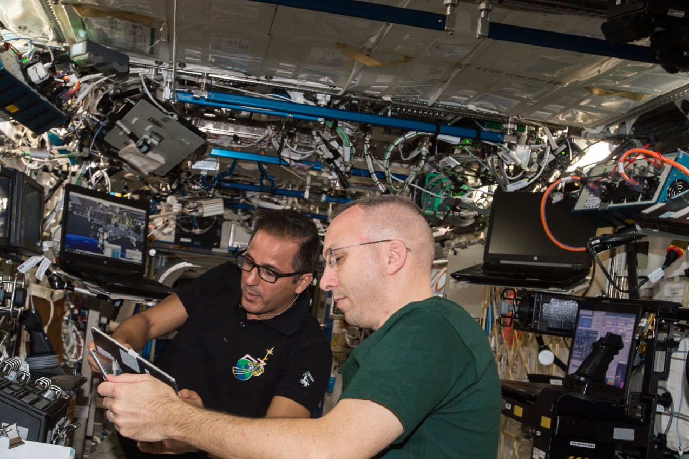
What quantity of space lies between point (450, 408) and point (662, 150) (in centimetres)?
297

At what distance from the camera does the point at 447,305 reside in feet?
5.92

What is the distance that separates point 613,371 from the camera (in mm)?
3173

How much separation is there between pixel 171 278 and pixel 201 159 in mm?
3792

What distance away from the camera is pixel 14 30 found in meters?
3.42

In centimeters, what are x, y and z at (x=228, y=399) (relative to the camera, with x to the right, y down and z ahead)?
(-58, 84, 286)

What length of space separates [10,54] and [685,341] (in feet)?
13.5

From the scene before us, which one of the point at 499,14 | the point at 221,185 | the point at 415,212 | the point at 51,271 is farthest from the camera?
the point at 221,185

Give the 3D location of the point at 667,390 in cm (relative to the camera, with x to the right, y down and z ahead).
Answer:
(180, 91, 343)

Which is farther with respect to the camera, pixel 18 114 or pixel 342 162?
pixel 342 162

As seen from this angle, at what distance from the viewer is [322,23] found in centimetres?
305

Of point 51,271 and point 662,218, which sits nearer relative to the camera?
point 662,218

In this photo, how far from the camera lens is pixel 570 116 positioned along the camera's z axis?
406 centimetres

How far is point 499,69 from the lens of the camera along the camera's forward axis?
3405 mm

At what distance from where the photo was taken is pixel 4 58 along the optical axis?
3.16 m

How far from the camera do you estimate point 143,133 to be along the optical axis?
401cm

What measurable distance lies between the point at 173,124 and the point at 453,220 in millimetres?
3204

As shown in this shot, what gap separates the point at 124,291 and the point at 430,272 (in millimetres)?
2487

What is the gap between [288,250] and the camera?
3.08 metres

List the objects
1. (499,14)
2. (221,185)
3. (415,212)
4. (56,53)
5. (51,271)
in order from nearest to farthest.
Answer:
(415,212), (499,14), (56,53), (51,271), (221,185)

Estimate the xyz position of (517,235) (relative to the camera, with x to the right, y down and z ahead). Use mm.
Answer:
(1216, 50, 4325)

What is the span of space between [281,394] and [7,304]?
1.80 m

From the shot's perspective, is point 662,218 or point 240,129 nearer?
point 662,218
